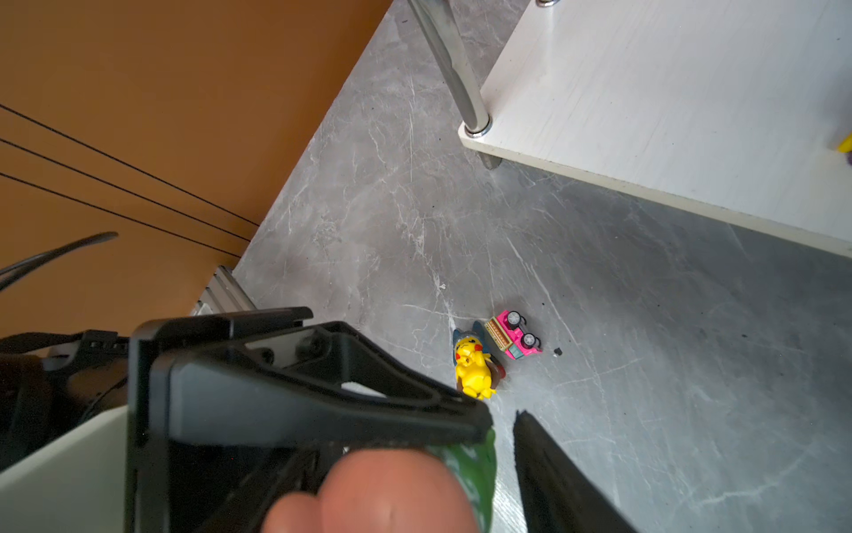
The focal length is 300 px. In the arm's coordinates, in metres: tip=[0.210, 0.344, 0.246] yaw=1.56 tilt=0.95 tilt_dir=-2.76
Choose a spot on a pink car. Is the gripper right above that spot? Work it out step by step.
Pink car: pixel (511, 334)
Going straight down, the gripper lands at: (412, 428)
Error right in the picture ≈ -0.004 m
Error up in the picture ≈ 0.053 m
Picture right, in the arm's axes = (cos(yaw), sin(yaw)) = (cos(1.56), sin(1.56)) = (0.011, 1.000)
Picture up, in the arm's axes = (-sin(yaw), cos(yaw)) = (-1.000, 0.011)
Move = error right × picture right + error up × picture up = -0.004 × (0.011, 1.000) + 0.053 × (-1.000, 0.011) = (-0.053, -0.003) m
Target = tip + move = (0.210, 0.344) + (-0.053, -0.003) = (0.157, 0.341) m
Distance to move = √((-0.053)² + (-0.003)²) = 0.053 m
Lined up (within 0.02 m)? 0.053 ≥ 0.02, so no
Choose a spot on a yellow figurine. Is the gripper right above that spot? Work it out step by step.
Yellow figurine: pixel (471, 369)
Going straight down, the gripper lands at: (412, 428)
Error right in the picture ≈ -0.040 m (as if seen from straight overhead; perspective puts the point's pixel right of the landing spot)
Error up in the picture ≈ 0.024 m
Picture right, in the arm's axes = (cos(yaw), sin(yaw)) = (cos(1.56), sin(1.56)) = (0.011, 1.000)
Picture up, in the arm's axes = (-sin(yaw), cos(yaw)) = (-1.000, 0.011)
Move = error right × picture right + error up × picture up = -0.040 × (0.011, 1.000) + 0.024 × (-1.000, 0.011) = (-0.024, -0.040) m
Target = tip + move = (0.210, 0.344) + (-0.024, -0.040) = (0.186, 0.304) m
Distance to move = √((-0.024)² + (-0.040)²) = 0.047 m
Lined up (within 0.02 m)? 0.047 ≥ 0.02, so no
